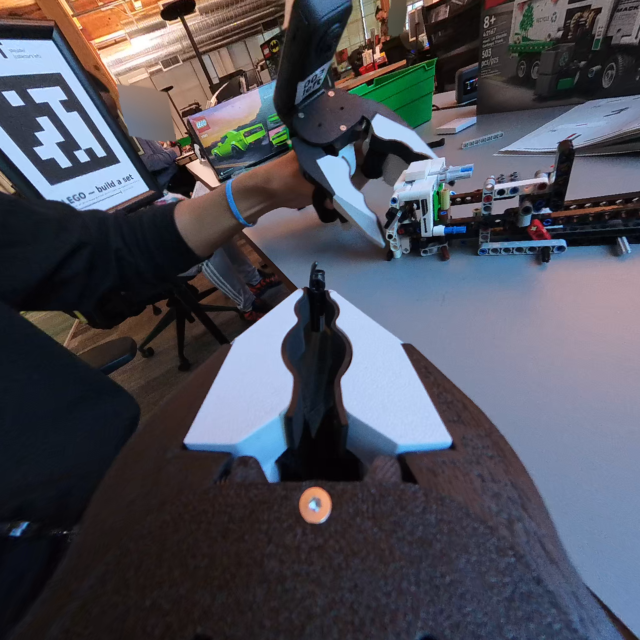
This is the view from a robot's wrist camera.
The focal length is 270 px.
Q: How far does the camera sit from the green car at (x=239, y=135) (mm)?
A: It's roughly 688mm from the lens.
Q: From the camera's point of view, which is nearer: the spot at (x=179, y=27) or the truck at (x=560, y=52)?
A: The truck at (x=560, y=52).
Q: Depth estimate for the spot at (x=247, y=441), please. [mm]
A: Depth: 64mm.
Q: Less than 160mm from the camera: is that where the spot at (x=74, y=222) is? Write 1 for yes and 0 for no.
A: 0
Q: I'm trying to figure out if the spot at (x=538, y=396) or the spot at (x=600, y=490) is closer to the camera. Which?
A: The spot at (x=600, y=490) is in front.
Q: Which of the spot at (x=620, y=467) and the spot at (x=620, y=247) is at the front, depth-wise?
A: The spot at (x=620, y=467) is closest.
